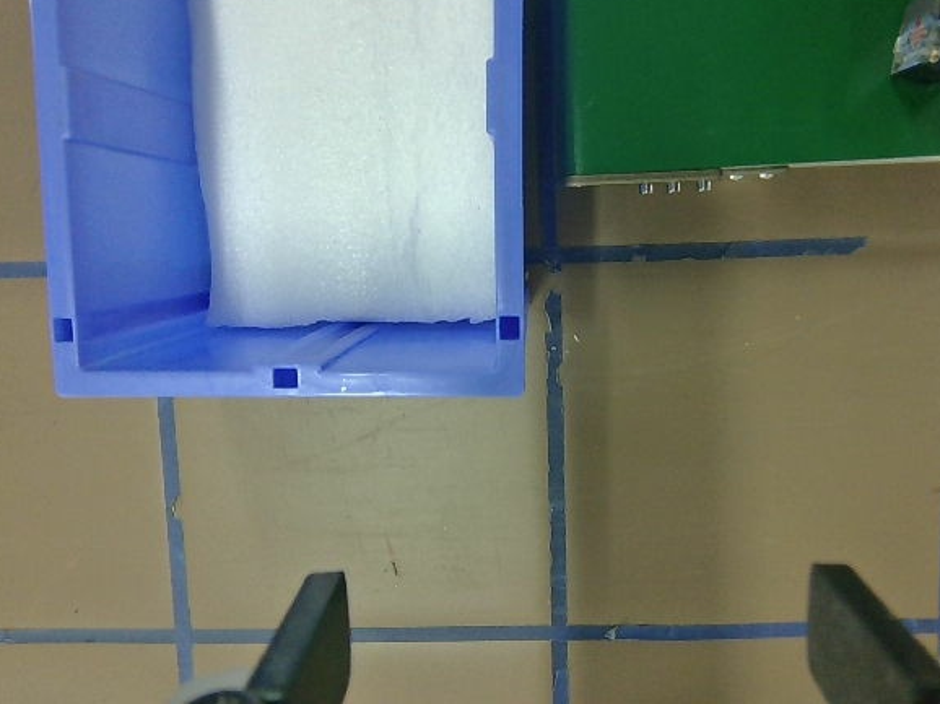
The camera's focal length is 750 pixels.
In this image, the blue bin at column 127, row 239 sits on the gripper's left.
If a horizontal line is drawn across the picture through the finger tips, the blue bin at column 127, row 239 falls above it.
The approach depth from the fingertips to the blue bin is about 20.7 centimetres.
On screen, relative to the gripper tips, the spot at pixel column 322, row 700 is lower.
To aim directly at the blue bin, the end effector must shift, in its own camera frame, up.
